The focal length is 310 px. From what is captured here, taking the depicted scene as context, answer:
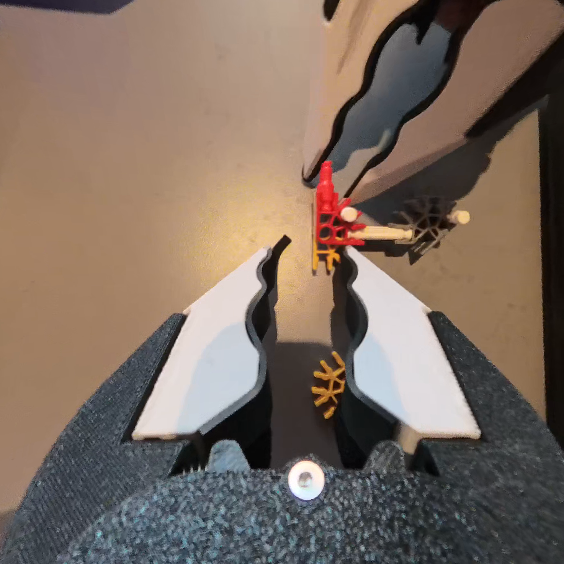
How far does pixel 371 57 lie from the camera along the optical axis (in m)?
0.113

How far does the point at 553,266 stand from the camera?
15.9 cm

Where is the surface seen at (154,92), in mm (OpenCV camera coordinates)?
(-65, -99, 170)

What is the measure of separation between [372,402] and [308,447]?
106 mm

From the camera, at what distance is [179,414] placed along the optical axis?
0.223 feet

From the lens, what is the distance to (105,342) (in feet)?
0.519

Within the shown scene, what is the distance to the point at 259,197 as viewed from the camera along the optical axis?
0.166 m

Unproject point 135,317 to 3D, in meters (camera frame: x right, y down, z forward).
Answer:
(-0.070, 0.018, 0.159)

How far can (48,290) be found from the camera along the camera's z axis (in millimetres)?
160

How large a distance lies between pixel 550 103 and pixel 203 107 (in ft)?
0.655

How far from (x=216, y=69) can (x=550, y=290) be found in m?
0.223

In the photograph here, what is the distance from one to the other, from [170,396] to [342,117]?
128 millimetres

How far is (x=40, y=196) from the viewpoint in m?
0.164

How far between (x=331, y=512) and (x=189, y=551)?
21 millimetres

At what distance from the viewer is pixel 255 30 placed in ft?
0.571

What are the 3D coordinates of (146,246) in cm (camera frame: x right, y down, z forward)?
(-6.6, -1.8, 16.3)

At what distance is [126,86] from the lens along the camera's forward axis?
169mm

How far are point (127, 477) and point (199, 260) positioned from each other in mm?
115
